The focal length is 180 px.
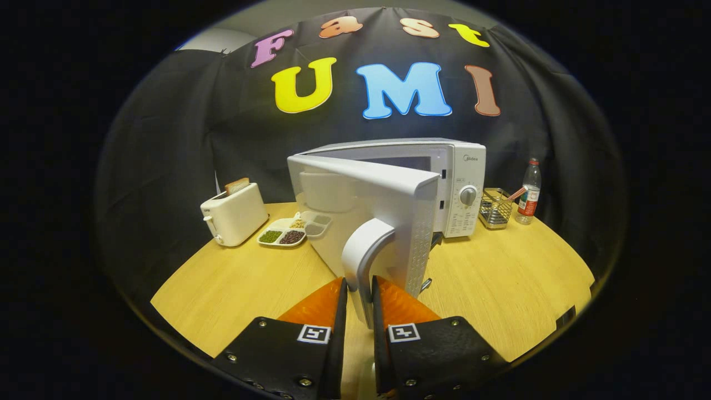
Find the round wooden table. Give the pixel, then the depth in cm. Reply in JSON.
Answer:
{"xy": [500, 278], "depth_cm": 23.2}

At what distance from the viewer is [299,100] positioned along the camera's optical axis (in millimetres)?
609

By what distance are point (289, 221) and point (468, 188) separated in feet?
1.745

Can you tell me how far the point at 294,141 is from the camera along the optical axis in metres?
0.689

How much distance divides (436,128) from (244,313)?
845mm

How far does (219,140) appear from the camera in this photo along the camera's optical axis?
670 millimetres

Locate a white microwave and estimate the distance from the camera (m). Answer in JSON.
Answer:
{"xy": [461, 183], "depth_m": 0.310}

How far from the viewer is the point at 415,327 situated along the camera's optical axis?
0.211 feet

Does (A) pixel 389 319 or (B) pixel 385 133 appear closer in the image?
(A) pixel 389 319

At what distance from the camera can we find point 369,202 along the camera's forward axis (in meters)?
0.133

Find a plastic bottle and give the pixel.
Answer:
(529,191)

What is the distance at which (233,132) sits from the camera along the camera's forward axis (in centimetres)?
66.2

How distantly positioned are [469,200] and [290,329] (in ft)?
1.202

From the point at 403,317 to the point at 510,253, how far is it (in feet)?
1.208

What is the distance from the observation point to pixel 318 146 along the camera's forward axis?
69.5 cm

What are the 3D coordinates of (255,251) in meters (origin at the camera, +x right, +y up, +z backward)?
(-0.288, -0.139, -0.427)

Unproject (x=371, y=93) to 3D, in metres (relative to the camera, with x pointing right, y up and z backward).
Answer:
(0.040, 0.504, -0.569)

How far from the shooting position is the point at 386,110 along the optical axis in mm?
595

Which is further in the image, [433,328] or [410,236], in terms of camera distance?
[410,236]

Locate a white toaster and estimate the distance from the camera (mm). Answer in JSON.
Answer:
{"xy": [234, 214], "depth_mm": 440}

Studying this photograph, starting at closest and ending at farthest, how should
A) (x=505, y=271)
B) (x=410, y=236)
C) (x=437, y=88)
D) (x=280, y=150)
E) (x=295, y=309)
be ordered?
(x=295, y=309) < (x=410, y=236) < (x=505, y=271) < (x=437, y=88) < (x=280, y=150)

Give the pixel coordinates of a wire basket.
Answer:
(494, 209)
